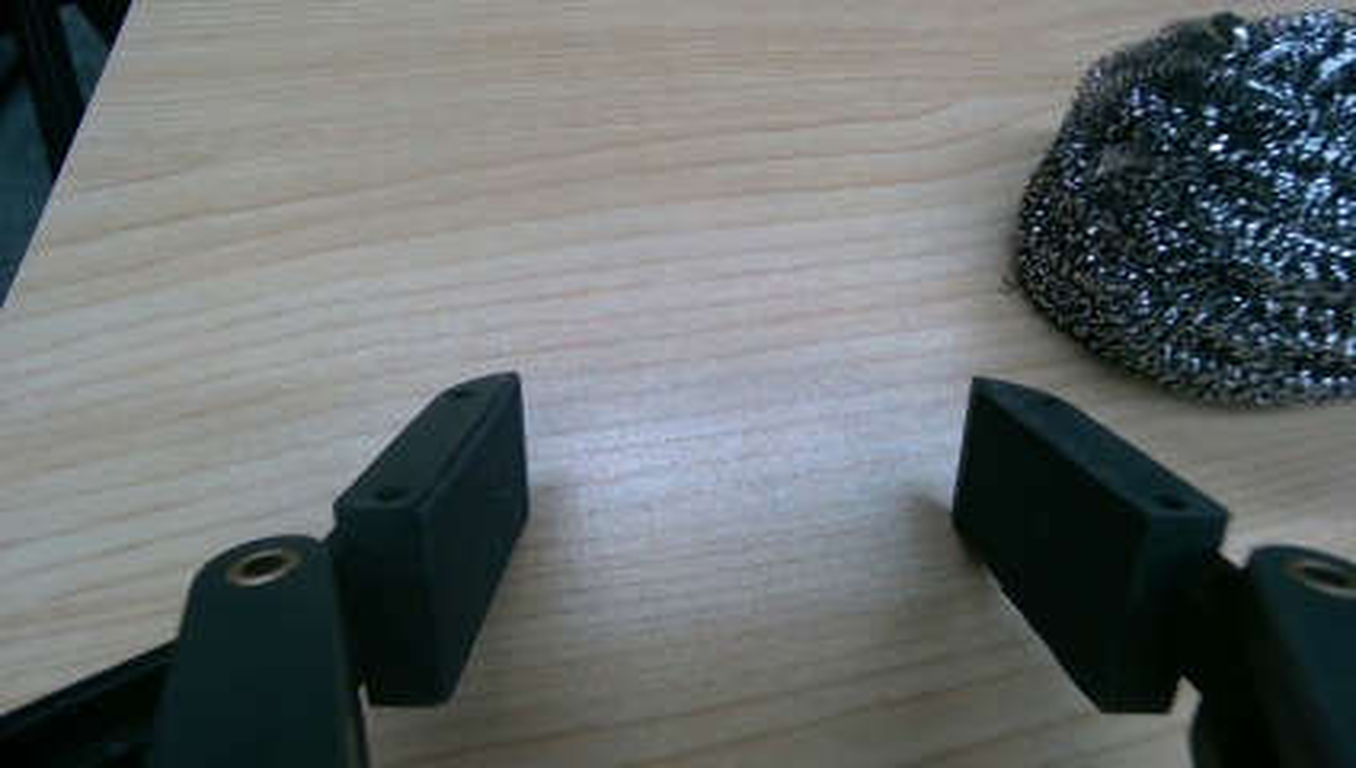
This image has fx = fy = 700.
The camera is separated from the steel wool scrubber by 0.10 m.
